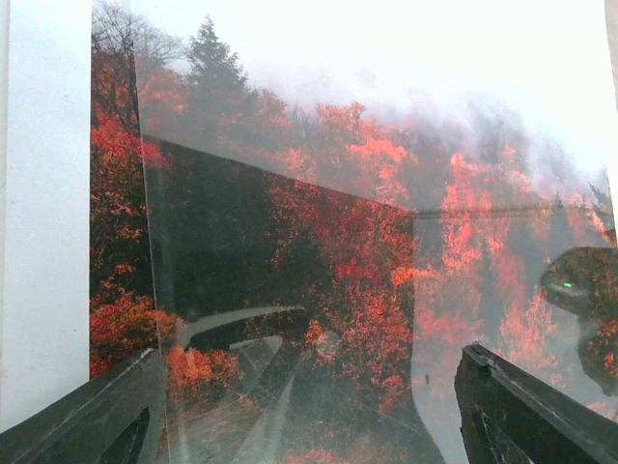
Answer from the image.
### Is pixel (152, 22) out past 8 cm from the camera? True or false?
true

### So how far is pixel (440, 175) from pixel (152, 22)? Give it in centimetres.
About 11.6 cm.

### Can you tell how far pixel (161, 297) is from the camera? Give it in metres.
0.100 m from the camera.

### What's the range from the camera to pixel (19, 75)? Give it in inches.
3.5 in from the camera.

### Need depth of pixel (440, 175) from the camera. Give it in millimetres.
Estimated at 156 mm.

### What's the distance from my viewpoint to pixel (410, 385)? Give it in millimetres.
It's about 137 mm away.

